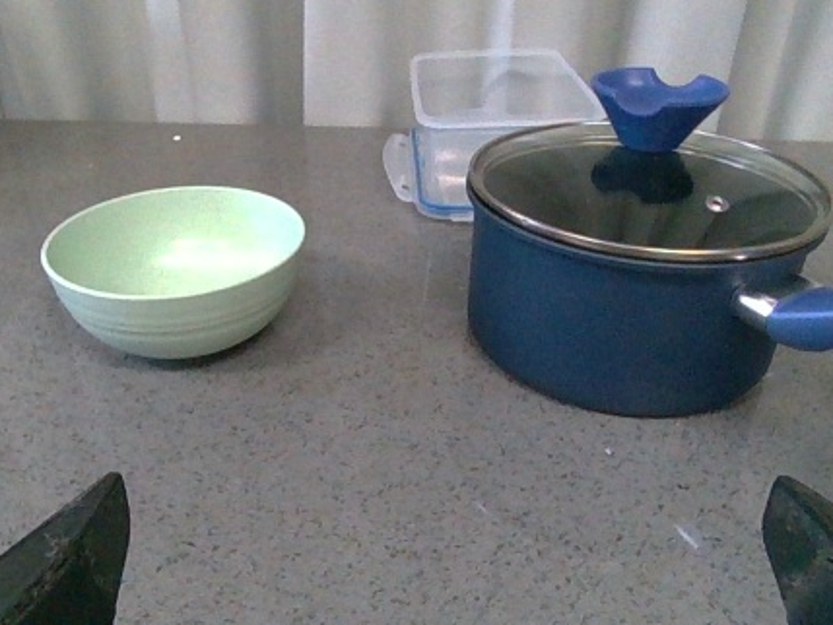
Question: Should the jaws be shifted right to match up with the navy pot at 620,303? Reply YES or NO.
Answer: YES

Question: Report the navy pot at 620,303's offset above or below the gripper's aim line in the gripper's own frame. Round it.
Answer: down 9 centimeters

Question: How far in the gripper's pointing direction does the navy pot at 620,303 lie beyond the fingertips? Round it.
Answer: 21 centimeters

